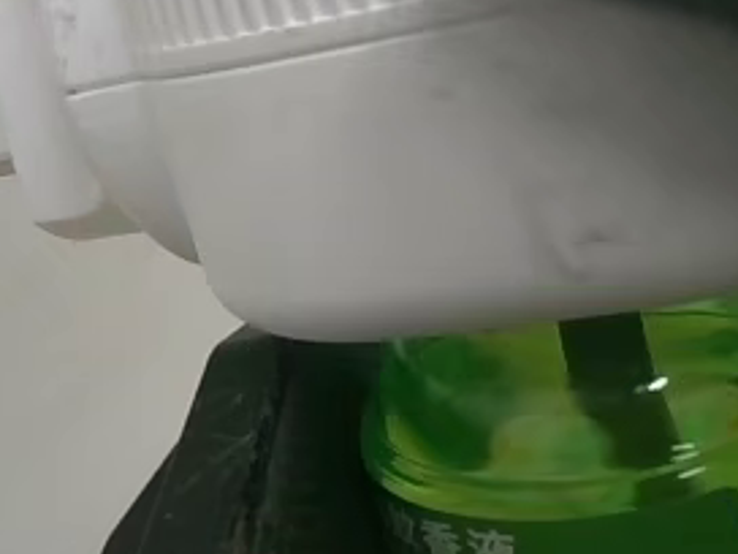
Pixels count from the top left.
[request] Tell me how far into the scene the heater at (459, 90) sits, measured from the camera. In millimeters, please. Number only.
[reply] 58
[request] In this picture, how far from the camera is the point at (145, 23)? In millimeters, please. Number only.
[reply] 66
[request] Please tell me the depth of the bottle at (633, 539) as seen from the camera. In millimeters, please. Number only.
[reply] 71
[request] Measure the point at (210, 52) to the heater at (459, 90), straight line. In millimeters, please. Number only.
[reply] 15
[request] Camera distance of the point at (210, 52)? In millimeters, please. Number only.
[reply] 64
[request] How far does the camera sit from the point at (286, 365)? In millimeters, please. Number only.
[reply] 77
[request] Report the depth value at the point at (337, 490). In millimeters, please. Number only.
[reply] 78
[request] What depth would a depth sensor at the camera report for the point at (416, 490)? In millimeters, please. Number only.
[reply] 76
